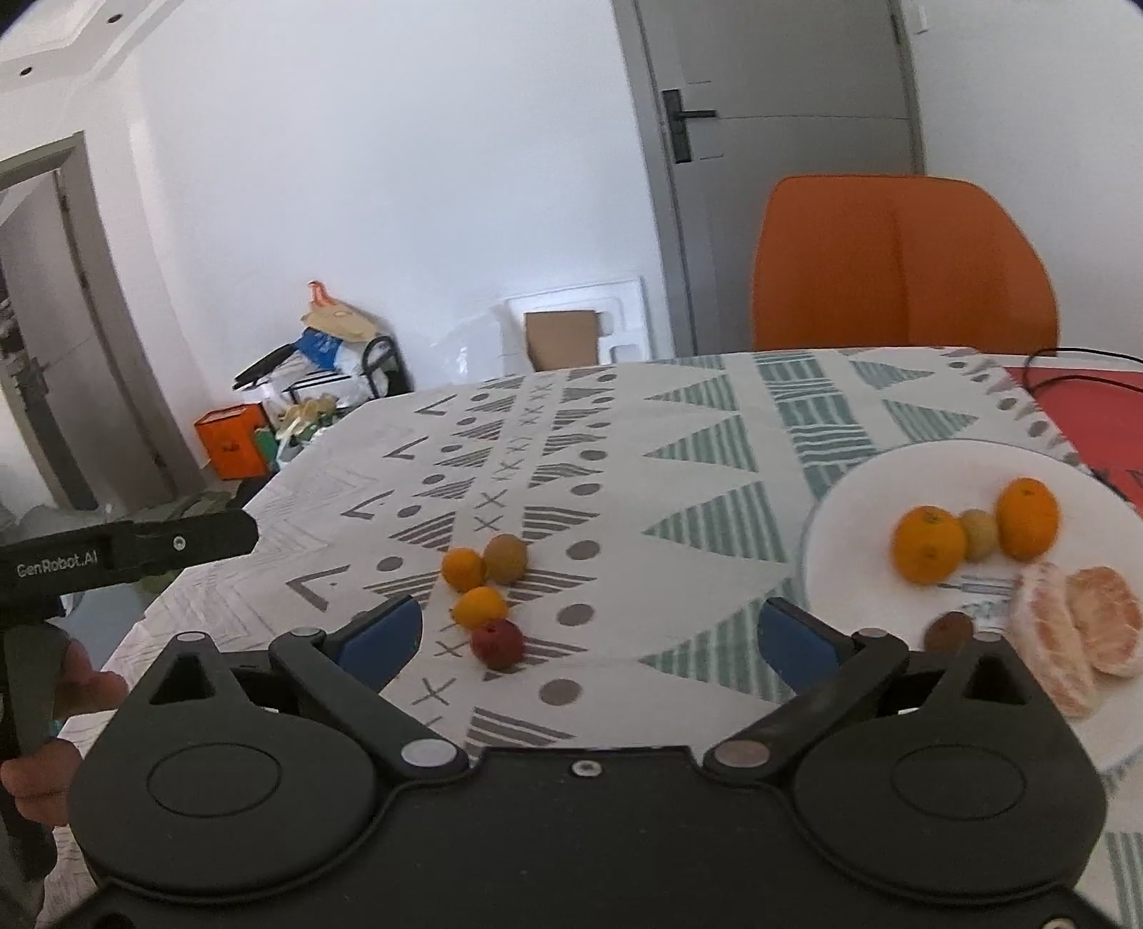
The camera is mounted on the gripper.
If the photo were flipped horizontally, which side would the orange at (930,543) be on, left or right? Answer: left
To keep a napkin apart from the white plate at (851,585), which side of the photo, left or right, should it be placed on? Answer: left
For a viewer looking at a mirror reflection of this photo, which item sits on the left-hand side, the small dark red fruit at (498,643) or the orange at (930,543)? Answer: the orange
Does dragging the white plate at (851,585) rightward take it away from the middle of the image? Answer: yes
